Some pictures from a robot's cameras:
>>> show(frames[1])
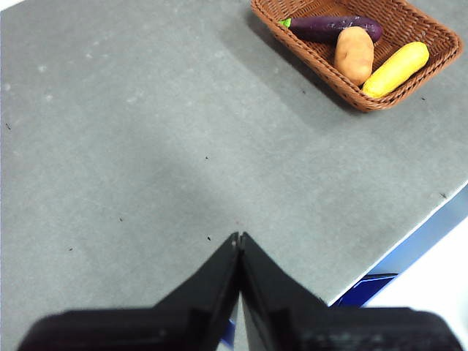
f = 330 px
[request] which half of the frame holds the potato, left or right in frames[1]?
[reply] right
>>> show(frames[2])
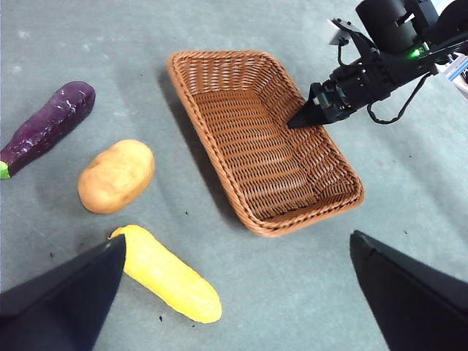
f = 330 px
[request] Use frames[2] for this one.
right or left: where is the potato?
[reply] left
